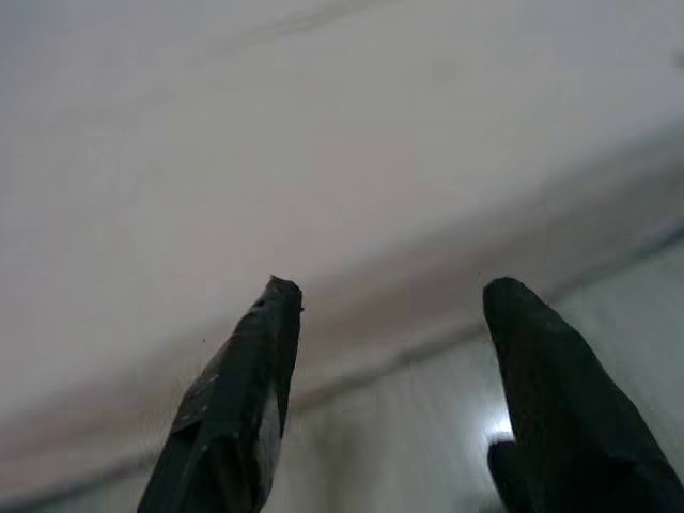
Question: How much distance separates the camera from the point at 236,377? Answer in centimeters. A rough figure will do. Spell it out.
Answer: seven centimetres

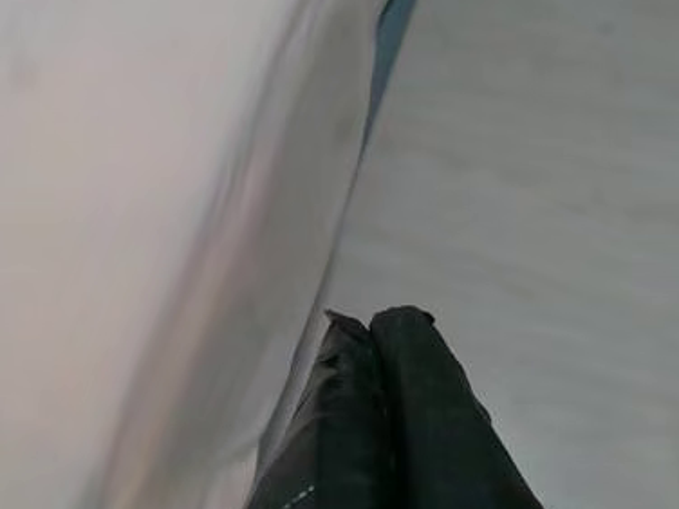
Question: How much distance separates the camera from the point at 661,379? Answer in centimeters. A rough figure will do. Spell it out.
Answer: eighty-four centimetres

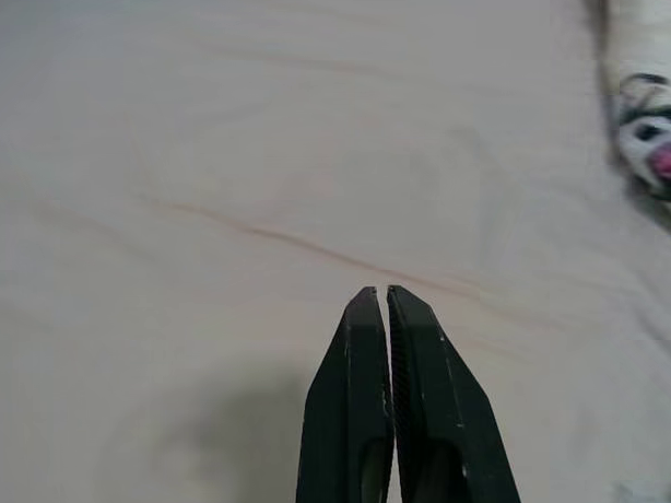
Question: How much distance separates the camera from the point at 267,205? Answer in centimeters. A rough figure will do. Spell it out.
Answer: forty-two centimetres

